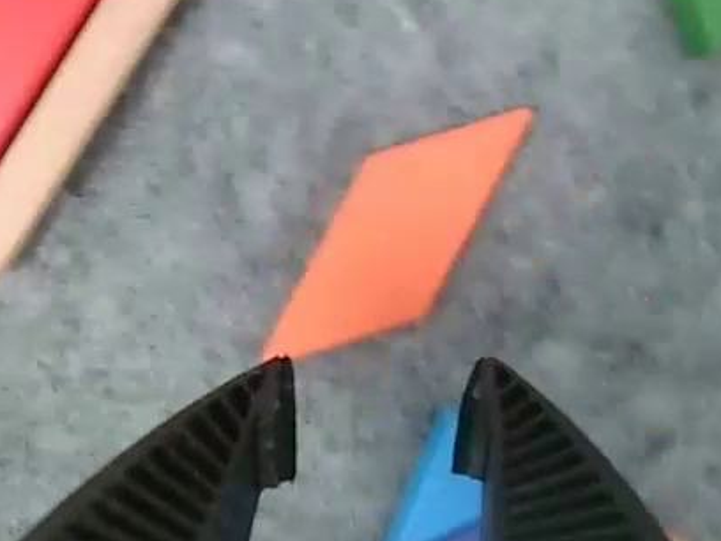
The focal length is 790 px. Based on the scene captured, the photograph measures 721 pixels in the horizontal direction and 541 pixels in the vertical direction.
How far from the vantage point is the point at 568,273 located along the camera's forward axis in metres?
0.176

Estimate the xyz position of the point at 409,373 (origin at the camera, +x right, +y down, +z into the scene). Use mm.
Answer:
(11, 23, 176)

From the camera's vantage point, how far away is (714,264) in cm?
18.1

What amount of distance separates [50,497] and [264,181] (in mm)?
80

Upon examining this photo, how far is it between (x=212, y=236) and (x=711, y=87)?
0.370ft

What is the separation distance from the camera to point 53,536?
0.284ft

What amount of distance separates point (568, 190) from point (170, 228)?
0.279 ft

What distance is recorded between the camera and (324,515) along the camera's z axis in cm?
17.8

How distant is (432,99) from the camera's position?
165mm

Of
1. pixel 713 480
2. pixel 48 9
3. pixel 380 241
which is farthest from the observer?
pixel 713 480

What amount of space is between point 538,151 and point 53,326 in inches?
4.23

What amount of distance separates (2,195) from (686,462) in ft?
0.526

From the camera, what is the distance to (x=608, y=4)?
16.9 centimetres

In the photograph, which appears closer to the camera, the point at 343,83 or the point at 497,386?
the point at 497,386

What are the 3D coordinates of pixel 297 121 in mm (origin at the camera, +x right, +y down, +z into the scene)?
(-13, -31, 162)

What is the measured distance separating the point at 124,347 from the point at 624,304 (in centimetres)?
10.9

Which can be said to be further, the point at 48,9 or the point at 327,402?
the point at 327,402

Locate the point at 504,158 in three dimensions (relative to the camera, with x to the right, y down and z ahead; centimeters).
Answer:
(3.0, -2.4, 16.8)

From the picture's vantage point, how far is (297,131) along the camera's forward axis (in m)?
0.162

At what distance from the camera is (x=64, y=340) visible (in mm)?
163

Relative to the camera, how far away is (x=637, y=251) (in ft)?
0.584

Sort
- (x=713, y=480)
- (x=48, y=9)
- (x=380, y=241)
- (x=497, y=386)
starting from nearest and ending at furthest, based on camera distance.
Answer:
(x=497, y=386) → (x=48, y=9) → (x=380, y=241) → (x=713, y=480)
